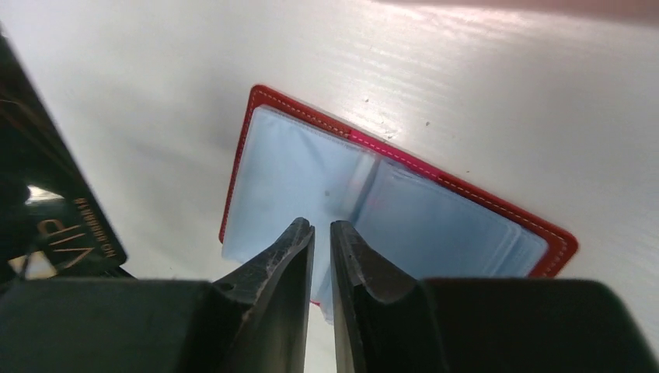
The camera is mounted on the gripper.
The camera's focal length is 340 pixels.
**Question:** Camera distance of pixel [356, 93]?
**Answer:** 5.9 in

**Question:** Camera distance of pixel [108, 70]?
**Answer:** 8.5 in

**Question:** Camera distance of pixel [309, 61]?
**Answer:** 6.1 in

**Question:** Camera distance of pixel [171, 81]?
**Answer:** 7.7 in

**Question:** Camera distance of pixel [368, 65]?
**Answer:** 5.6 in

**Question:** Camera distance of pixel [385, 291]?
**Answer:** 2.7 in

